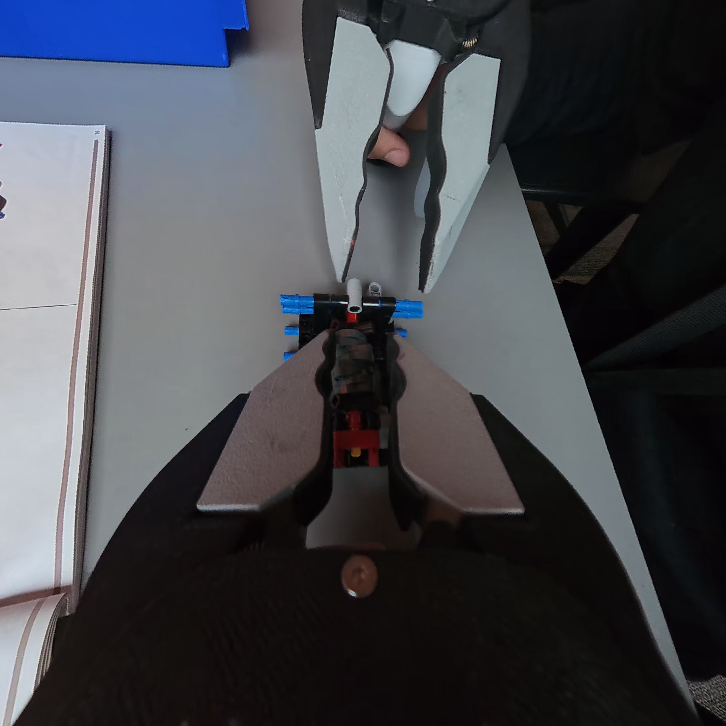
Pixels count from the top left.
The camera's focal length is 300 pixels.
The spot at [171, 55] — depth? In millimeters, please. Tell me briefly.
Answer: From where the picture was taken, the spot at [171, 55] is about 227mm away.
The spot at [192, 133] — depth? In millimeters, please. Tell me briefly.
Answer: From where the picture was taken, the spot at [192, 133] is about 215mm away.
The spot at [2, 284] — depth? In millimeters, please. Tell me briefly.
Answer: From where the picture was taken, the spot at [2, 284] is about 157mm away.
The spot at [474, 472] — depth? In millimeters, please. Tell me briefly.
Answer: From where the picture was taken, the spot at [474, 472] is about 71mm away.
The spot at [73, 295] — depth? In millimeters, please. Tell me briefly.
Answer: From where the picture was taken, the spot at [73, 295] is about 161mm away.
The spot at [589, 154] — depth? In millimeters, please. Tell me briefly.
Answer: From where the picture was taken, the spot at [589, 154] is about 301mm away.
